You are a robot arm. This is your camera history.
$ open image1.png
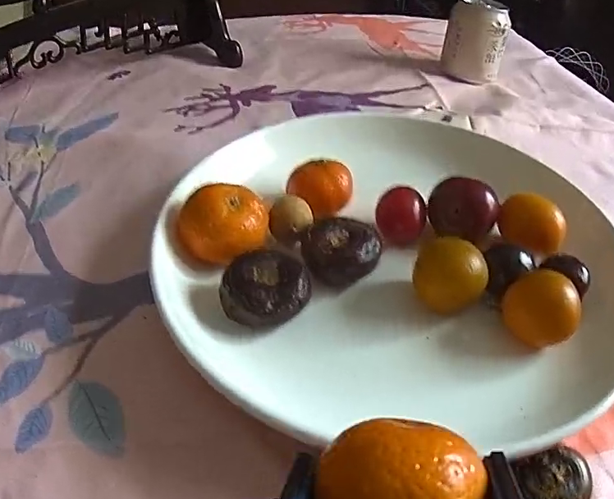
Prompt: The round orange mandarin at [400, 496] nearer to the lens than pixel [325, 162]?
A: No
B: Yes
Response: B

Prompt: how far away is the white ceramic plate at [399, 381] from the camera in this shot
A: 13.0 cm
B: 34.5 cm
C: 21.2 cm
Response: C

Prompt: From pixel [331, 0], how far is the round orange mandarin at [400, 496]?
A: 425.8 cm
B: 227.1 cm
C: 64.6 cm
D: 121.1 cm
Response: D

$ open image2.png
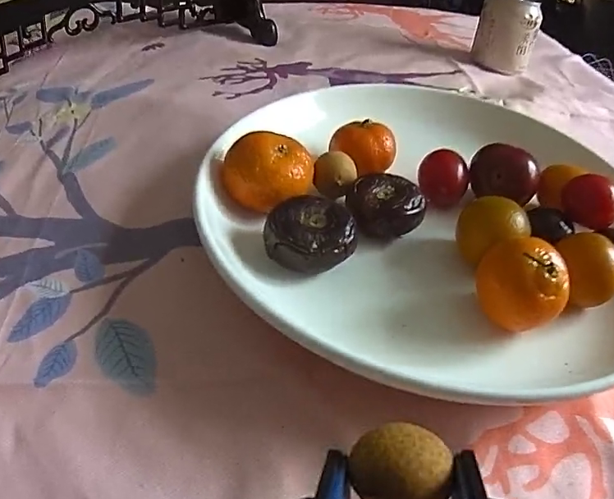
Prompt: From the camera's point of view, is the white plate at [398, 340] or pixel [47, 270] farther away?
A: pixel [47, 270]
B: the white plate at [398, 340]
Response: A

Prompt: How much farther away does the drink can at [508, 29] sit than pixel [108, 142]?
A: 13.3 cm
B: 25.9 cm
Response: A

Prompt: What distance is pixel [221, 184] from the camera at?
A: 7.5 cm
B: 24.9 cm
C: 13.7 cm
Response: B

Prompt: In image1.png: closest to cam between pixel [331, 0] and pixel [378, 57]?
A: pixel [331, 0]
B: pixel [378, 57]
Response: B

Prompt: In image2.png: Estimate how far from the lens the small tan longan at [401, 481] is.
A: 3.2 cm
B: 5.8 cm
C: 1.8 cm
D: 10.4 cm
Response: D

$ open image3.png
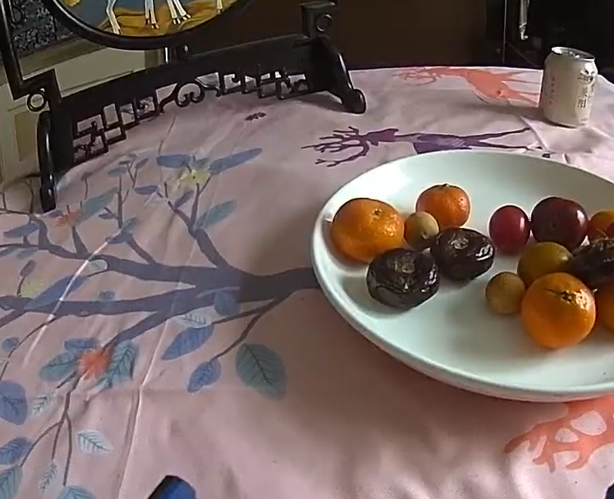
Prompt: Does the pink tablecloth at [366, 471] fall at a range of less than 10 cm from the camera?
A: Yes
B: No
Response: B

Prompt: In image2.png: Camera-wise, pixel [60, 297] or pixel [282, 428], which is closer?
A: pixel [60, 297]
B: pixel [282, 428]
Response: B

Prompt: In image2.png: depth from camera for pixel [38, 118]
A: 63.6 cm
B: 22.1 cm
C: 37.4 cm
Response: C

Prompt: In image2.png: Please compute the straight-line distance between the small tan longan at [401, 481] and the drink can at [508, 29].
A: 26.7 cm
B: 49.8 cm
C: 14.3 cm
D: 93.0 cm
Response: B

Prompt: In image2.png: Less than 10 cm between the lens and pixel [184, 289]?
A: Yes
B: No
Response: B

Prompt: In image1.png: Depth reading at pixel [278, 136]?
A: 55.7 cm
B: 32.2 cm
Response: B

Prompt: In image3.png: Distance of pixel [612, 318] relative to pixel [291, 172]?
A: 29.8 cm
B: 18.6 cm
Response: A

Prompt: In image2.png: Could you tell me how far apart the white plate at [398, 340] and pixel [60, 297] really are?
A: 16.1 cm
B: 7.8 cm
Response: A

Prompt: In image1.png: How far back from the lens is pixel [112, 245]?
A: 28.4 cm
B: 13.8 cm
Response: A

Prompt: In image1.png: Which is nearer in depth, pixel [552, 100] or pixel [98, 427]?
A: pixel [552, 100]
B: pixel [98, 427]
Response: B

